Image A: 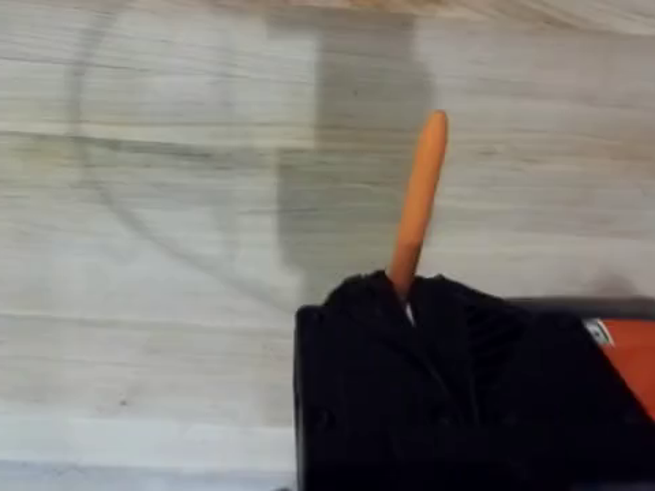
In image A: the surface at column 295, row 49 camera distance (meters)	0.319
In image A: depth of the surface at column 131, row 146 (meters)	0.328
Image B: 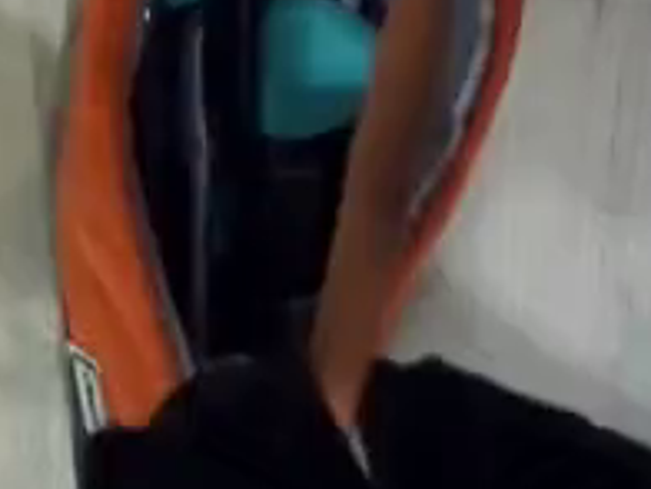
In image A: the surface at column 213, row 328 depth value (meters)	0.376
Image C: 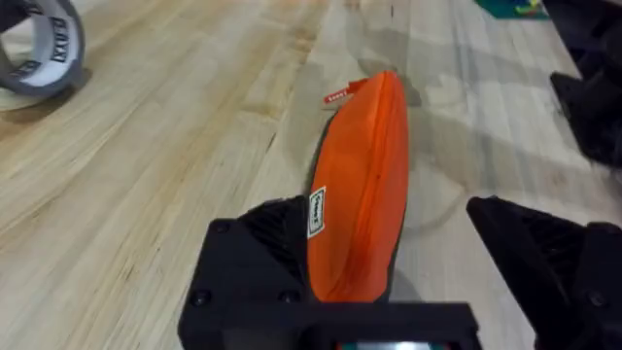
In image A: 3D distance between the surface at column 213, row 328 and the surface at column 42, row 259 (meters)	0.134
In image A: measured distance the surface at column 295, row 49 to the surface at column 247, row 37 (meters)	0.031
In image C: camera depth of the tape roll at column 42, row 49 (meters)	0.333
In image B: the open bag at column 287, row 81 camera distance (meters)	0.349
